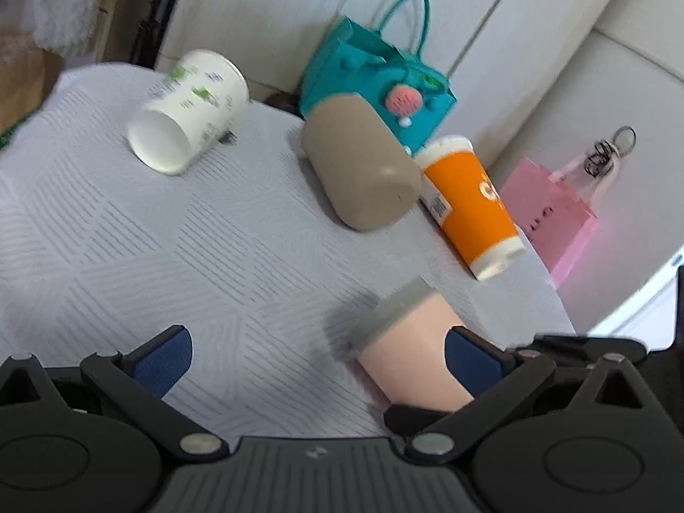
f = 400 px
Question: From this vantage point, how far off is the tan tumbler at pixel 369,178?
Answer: 11.0 in

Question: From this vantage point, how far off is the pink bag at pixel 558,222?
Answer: 32.8 in

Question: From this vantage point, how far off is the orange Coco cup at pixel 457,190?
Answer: 14.3 in

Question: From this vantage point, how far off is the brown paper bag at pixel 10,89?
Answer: 24.7 in

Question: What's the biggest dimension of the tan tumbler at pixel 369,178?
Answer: 4.7 in

